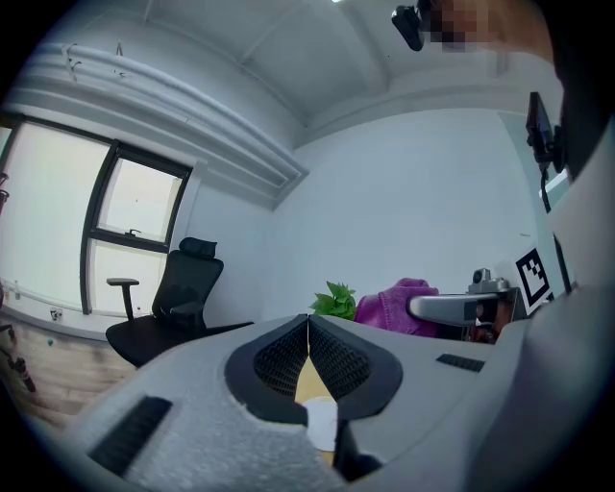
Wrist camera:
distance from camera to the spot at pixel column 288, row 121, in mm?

about 1736 millimeters

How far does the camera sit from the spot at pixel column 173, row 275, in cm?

about 90.7 centimeters

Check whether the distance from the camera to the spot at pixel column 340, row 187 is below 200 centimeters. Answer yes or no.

yes

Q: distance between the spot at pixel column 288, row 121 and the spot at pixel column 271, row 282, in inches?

about 88.8 inches

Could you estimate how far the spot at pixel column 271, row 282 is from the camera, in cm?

about 164.3 centimeters

